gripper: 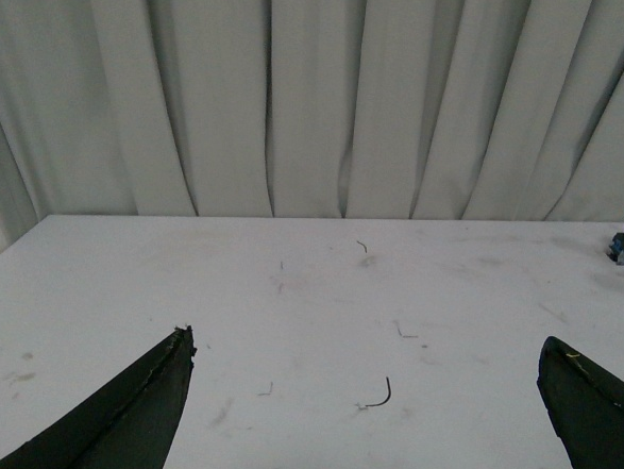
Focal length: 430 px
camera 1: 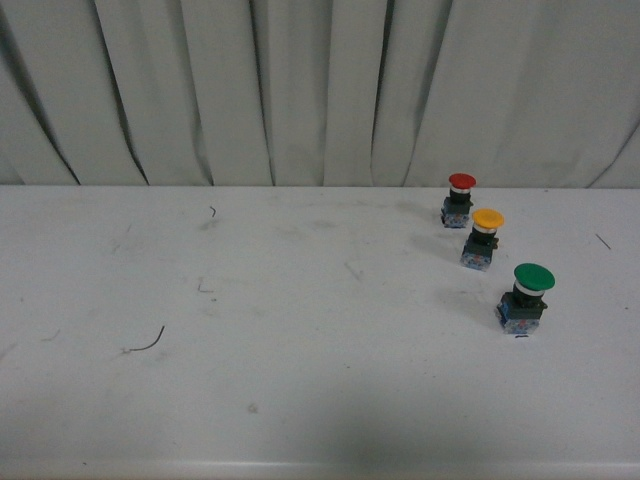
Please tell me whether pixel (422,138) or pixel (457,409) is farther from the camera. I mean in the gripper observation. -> pixel (422,138)
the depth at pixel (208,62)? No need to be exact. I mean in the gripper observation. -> roughly 56 cm
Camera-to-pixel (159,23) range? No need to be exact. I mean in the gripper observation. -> roughly 54 cm
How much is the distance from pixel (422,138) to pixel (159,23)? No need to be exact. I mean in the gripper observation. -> roughly 38 cm
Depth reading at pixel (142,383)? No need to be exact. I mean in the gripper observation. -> roughly 8 cm
